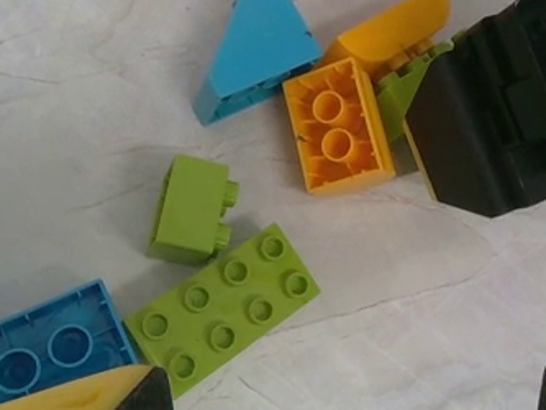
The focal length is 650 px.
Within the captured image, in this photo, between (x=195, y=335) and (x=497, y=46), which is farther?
(x=195, y=335)

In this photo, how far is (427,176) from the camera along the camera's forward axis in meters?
0.24

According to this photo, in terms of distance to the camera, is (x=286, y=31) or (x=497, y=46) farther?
(x=286, y=31)

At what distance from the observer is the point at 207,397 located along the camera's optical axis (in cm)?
24.1

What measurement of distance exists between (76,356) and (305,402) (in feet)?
0.28

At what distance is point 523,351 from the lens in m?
0.28

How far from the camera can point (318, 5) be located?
294 mm

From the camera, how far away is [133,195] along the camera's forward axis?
0.25 metres

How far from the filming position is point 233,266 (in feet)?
0.77

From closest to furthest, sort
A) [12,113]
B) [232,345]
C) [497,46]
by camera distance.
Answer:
[497,46] → [232,345] → [12,113]

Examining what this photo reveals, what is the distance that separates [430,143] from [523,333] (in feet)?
0.35

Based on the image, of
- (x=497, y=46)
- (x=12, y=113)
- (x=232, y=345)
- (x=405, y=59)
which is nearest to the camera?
(x=497, y=46)

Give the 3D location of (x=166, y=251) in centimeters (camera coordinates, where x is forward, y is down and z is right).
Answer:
(23.1, 1.6, -3.6)

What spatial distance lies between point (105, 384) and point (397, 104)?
0.20 metres

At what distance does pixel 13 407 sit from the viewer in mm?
82

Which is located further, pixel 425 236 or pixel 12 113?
pixel 425 236

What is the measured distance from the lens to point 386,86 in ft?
0.86

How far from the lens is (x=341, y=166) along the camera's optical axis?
0.841 ft

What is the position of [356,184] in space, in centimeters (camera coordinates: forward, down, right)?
(25.7, -0.8, 3.4)

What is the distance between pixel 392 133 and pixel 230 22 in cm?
8.0

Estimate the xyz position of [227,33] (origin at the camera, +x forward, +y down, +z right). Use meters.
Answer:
(0.242, -0.065, -0.017)

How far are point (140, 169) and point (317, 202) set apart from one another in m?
0.07

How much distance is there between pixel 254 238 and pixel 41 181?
0.08 meters
